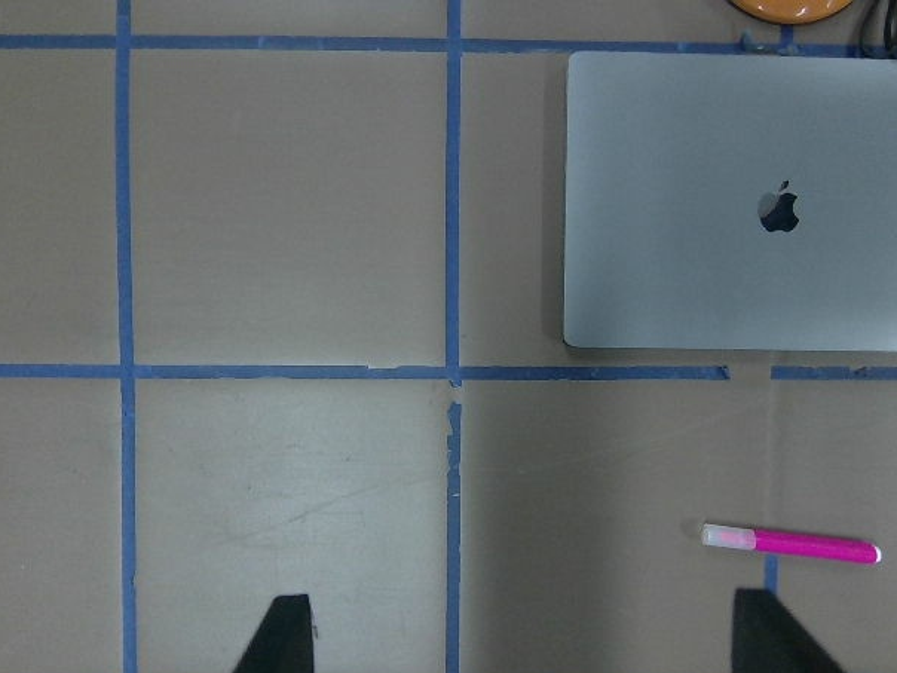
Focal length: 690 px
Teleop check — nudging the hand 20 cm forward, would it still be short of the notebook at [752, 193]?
Yes.
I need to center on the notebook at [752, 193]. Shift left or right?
The answer is right.
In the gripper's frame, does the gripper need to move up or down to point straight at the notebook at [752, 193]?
The gripper should go up.
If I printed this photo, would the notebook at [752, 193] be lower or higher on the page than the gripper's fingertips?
The notebook at [752, 193] is higher in the photo.
